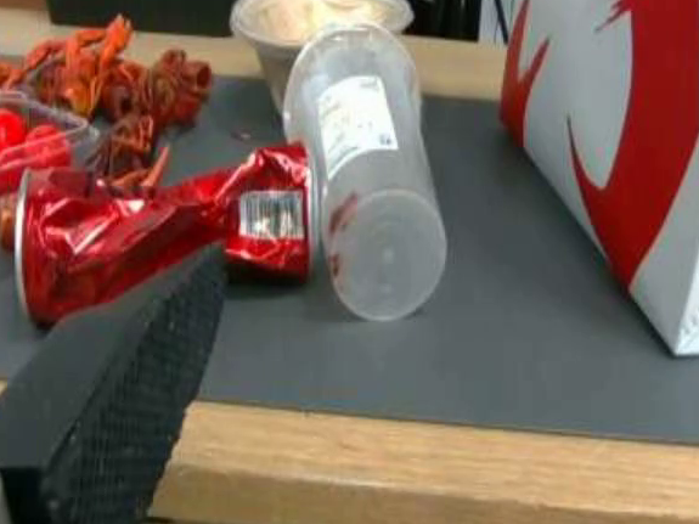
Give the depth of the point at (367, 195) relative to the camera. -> From the viewpoint of this photo, the point at (367, 195) is 28.2 centimetres away.
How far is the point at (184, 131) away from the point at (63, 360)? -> The segment joining the point at (184, 131) and the point at (63, 360) has a length of 43.2 centimetres.
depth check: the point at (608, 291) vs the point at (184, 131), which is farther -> Of the point at (608, 291) and the point at (184, 131), the one with the larger depth is the point at (184, 131).
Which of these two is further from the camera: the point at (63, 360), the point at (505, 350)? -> For the point at (63, 360) versus the point at (505, 350), the deeper object is the point at (505, 350).
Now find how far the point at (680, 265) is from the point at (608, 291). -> The distance of the point at (608, 291) from the point at (680, 265) is about 5.6 centimetres.
